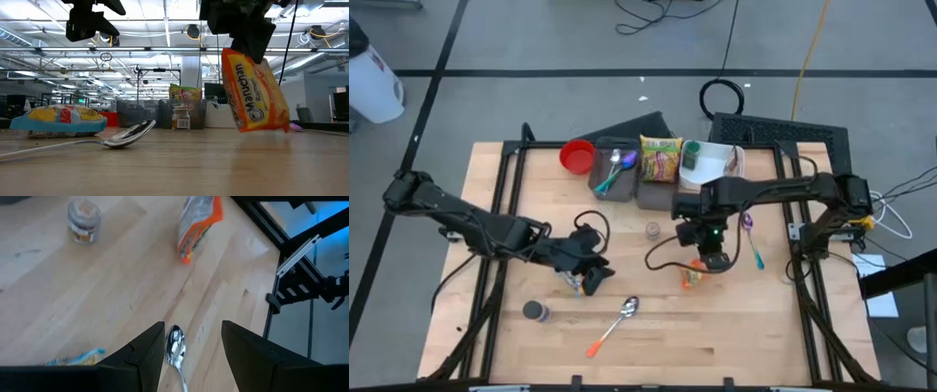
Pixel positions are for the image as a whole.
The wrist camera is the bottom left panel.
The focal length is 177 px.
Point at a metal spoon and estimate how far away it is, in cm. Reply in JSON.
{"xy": [174, 348], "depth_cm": 27.1}
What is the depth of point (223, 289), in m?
0.39
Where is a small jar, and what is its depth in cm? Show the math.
Position in the image: (83, 221)
Endpoints: (68, 221), (100, 221)
Span in the image = 100 - 68 = 32 px
True span: about 4.0 cm
Depth = focal length * true span / span in the image = 177 * 4.0 / 32 = 22.1 cm
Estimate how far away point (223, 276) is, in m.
0.40
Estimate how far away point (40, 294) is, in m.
0.22
